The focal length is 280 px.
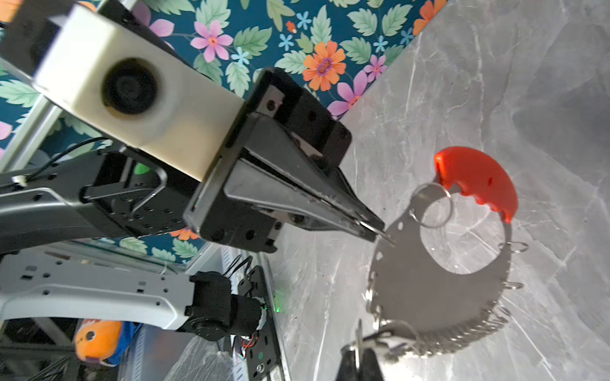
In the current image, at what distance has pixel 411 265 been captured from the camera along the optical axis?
138mm

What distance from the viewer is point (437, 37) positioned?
1.742 feet

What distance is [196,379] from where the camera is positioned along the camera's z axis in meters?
0.607

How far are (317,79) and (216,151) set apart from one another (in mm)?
546

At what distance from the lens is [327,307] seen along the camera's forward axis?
1.488 feet

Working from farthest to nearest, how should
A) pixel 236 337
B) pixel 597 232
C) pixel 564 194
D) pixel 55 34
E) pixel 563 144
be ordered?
pixel 236 337 → pixel 563 144 → pixel 564 194 → pixel 597 232 → pixel 55 34

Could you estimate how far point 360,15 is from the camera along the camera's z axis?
608 mm

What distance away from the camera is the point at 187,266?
86.2cm

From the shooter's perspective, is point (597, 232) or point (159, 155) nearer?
point (159, 155)

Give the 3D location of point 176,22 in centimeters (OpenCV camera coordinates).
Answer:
(-21.6, -27.3, 55.5)

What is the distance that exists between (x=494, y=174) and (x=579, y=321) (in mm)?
211

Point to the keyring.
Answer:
(515,286)

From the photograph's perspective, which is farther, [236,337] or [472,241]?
[236,337]

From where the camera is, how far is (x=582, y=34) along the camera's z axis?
331 millimetres

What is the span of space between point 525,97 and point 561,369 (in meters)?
0.321

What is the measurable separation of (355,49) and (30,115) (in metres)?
0.599

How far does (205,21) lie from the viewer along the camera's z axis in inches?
22.13

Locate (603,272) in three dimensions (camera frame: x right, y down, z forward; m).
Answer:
(0.293, 0.075, 0.225)
